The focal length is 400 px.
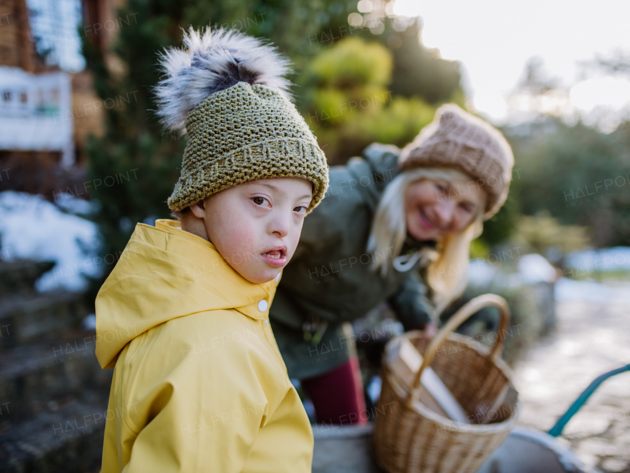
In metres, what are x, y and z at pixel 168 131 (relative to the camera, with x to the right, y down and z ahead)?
(-0.53, -0.38, 1.43)

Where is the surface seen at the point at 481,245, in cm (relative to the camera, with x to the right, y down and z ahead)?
(234, 13, 574)

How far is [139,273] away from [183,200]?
8.4 inches

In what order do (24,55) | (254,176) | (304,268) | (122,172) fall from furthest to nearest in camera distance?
(24,55) > (122,172) > (304,268) > (254,176)

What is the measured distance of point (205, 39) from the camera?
122cm

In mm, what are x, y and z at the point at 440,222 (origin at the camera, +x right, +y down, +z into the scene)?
(580, -64, 1881)

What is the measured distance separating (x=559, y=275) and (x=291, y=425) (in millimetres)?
8516

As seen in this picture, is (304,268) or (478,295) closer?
(304,268)

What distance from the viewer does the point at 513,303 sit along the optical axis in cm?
480

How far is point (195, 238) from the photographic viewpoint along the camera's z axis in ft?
3.30

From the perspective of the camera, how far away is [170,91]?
116cm

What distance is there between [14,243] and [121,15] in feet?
7.09

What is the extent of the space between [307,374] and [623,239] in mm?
11329

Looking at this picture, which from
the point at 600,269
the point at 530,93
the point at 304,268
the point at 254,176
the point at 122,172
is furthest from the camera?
the point at 530,93

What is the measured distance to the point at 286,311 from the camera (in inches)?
80.2

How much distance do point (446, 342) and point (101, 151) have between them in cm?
250

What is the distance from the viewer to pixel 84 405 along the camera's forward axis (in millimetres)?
2548

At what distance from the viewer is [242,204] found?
100 centimetres

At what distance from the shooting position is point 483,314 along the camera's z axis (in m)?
4.30

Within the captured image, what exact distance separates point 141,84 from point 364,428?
2525 mm

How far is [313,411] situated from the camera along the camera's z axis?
289 centimetres

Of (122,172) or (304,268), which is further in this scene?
(122,172)

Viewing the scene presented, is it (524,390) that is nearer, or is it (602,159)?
(524,390)
